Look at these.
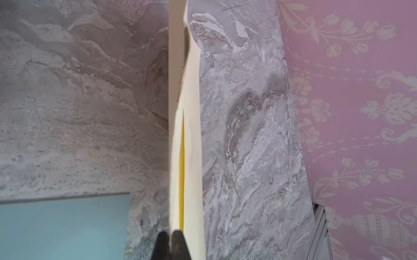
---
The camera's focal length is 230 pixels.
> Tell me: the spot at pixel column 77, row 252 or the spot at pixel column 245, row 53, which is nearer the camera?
The spot at pixel column 77, row 252
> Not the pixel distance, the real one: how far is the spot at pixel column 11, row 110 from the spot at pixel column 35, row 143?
2.4 centimeters
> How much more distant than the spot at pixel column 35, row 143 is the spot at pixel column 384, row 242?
47.8 centimeters
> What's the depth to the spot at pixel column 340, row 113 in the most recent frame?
52.7 centimeters
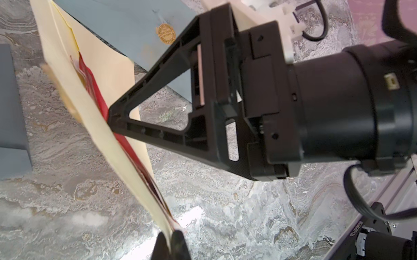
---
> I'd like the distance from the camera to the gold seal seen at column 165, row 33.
27.2 centimeters
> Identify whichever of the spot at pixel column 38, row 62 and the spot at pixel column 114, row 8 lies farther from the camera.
The spot at pixel column 114, row 8
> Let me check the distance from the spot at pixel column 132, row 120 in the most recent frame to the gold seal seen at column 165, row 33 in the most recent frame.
18.3 centimeters
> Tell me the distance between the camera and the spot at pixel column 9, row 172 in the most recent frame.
16.9 centimeters
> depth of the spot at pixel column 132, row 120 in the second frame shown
12.4 centimeters
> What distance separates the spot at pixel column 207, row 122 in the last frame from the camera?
9.3 centimeters
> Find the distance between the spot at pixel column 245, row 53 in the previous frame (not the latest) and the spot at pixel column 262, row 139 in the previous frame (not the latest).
13.2 centimeters
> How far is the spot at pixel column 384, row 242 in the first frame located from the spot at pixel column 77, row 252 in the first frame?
68.0 centimeters
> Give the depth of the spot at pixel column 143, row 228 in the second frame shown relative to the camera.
24.1 centimeters
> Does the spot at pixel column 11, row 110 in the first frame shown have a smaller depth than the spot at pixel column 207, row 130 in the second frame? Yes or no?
No
